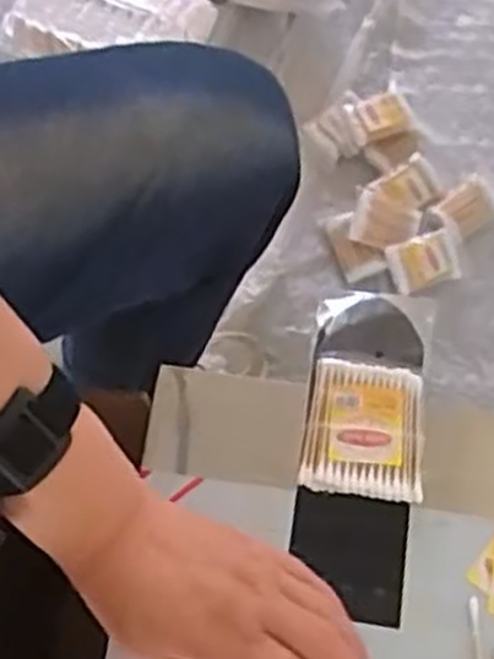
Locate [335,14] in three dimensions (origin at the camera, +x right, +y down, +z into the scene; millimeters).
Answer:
(106, -373, 1156)

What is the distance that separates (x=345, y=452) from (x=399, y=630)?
0.312 feet

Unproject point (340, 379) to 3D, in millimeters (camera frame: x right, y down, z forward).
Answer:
(51, 27, 510)

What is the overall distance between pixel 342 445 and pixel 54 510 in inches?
6.25

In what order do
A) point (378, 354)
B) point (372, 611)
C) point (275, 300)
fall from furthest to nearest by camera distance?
point (275, 300), point (378, 354), point (372, 611)

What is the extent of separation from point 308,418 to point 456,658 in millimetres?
145

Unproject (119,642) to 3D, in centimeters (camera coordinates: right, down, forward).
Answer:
(-5.8, 14.3, 42.0)

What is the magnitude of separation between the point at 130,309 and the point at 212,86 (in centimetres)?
13.8

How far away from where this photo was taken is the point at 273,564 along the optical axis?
0.45 metres

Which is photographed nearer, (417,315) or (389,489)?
(389,489)

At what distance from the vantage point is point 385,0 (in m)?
1.15

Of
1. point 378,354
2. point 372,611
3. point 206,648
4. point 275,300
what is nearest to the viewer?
point 206,648

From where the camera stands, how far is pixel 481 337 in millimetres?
998

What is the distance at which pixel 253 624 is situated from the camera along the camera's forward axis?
1.368 ft

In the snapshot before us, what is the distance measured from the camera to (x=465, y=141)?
1.09 m

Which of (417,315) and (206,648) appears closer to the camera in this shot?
(206,648)

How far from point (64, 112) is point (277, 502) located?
0.757 feet

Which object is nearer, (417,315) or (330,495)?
(330,495)

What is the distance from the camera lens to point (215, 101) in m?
0.54

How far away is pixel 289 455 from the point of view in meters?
0.50

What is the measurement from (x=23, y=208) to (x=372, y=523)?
0.794ft

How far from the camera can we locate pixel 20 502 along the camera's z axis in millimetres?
413

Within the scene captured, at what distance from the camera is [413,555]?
0.48 m
